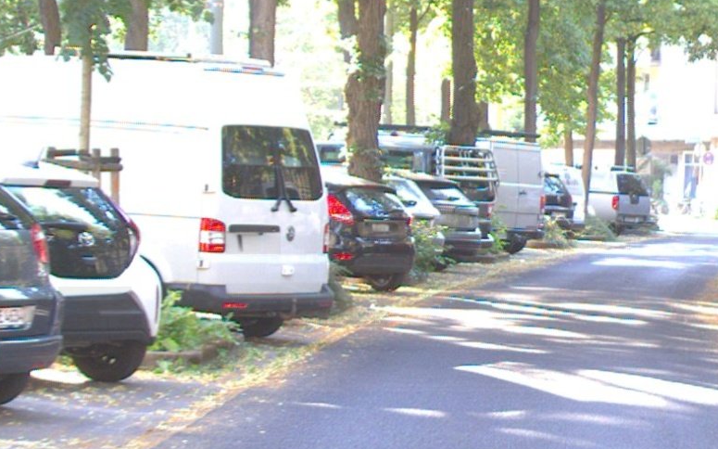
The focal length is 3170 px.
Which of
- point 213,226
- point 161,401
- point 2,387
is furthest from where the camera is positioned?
point 213,226

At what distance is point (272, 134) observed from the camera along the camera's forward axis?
90.5ft

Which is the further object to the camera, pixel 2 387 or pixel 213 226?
pixel 213 226

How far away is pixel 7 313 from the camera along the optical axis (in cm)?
1639

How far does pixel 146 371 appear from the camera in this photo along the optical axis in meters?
22.5

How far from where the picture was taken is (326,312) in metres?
27.7

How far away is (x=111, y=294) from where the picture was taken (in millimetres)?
21540

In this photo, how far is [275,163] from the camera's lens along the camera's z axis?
27.7m

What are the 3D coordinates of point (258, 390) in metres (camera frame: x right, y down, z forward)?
(-0.72, 1.18, 22.79)

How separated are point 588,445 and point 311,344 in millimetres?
10183

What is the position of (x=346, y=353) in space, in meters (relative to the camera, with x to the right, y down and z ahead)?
(-0.11, 1.11, 27.51)

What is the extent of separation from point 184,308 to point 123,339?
67cm

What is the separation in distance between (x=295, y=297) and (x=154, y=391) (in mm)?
5514

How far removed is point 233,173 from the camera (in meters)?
27.2

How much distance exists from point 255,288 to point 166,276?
16.8 ft

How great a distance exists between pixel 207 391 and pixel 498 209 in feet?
88.5

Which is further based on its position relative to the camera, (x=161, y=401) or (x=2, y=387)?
(x=161, y=401)

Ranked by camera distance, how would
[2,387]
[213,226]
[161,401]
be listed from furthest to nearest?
[213,226] → [161,401] → [2,387]

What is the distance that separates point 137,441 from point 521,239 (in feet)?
121

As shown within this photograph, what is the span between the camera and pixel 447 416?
2046cm

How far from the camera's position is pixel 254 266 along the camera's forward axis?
27.2 metres

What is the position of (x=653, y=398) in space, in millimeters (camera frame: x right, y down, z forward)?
(2081, 1220, 22361)
